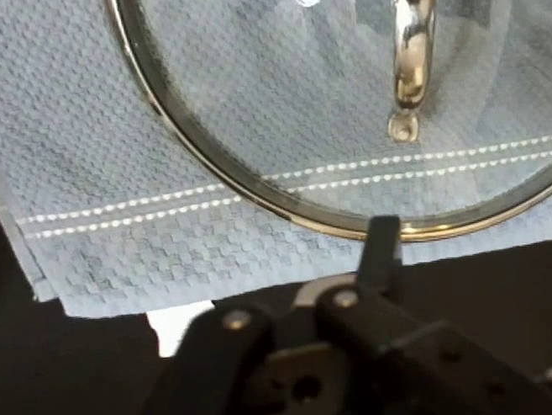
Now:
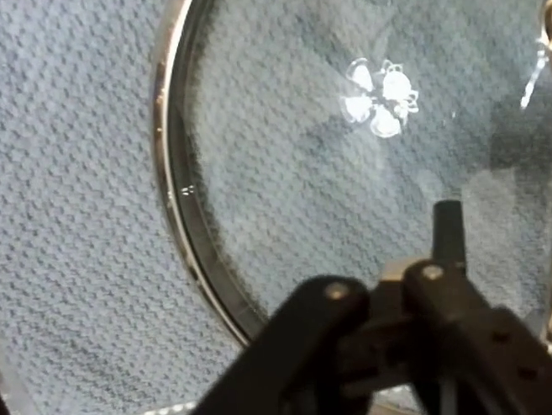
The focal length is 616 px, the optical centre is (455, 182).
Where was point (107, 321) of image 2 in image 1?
[70, 124]
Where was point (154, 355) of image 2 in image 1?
[110, 155]
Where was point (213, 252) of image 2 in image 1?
[154, 64]
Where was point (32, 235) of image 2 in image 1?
[3, 47]
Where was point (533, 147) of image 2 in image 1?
hidden
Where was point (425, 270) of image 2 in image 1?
on the gripper
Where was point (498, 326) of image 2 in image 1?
on the gripper
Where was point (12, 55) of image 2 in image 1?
out of view
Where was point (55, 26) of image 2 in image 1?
out of view
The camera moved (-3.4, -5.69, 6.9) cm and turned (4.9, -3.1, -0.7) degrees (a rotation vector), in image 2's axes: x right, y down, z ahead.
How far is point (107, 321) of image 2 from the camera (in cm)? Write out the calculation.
In image 1: (70, 124)
Lens distortion: small
Without the rotation = (70, 124) rotated by (-4.9, 3.1, 0.7) degrees = (117, 174)
Shift in y = 174 − 321 = -147 px
Pixels from centre = 174 − 182 = -8 px
Depth = (focal length × move down − pixels from centre × move ahead) ÷ shift = (616 × (-5.69) − (-8) × 6.9) ÷ (-147) = (-3505.04 − (-55.2)) ÷ (-147) = -3449.84 ÷ (-147) = 23.5 cm
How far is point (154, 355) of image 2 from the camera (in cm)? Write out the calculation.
In image 1: (110, 155)
Lens distortion: small
Without the rotation = (110, 155) rotated by (-4.9, 3.1, 0.7) degrees = (153, 204)
Shift in y = 204 − 355 = -151 px
Pixels from centre = 204 − 182 = 22 px
Depth = (focal length × move down − pixels from centre × move ahead) ÷ shift = (616 × (-5.69) − 22 × 6.9) ÷ (-151) = (-3505.04 − 151.8) ÷ (-151) = -3656.84 ÷ (-151) = 24.2 cm
